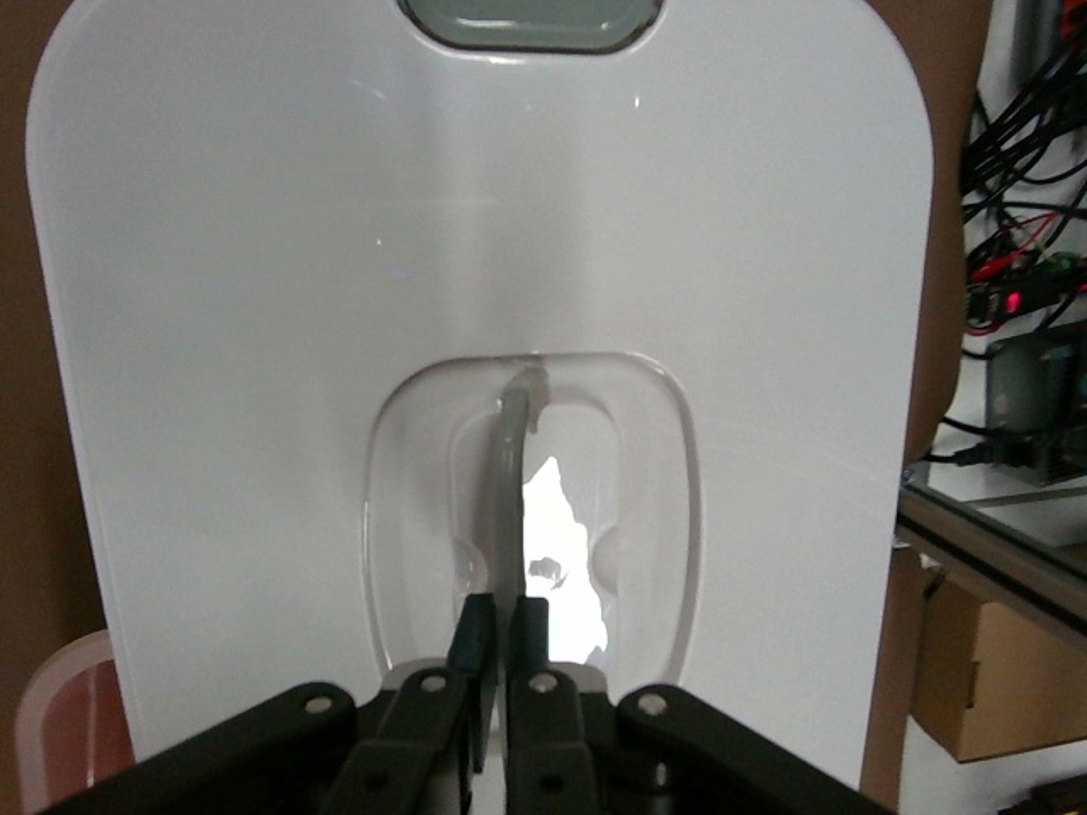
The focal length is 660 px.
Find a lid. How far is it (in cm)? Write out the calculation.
Location: (255, 342)
Edges: (67, 393), (909, 393)
Span in pixels = 909 - 67 = 842 px
Actual span ~ 26.0 cm
Distance = focal length * actual span / span in pixels = 660 * 26.0 / 842 = 20.4 cm
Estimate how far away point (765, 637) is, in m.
0.24
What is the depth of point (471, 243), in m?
0.19
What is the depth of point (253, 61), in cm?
16.9
